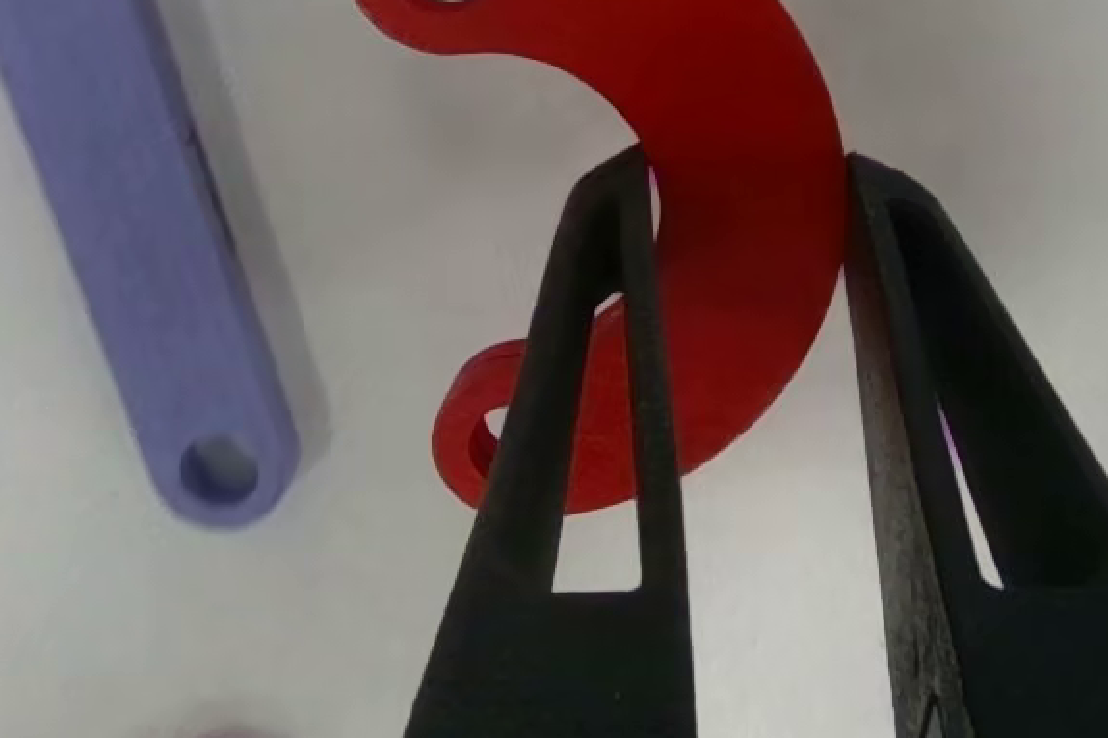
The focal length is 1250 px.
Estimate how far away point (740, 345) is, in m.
0.127
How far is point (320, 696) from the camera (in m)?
0.176
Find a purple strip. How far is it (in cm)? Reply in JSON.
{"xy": [118, 182], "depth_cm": 15.1}
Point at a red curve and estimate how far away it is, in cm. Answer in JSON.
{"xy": [636, 31], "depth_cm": 11.6}
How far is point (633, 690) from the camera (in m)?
0.074
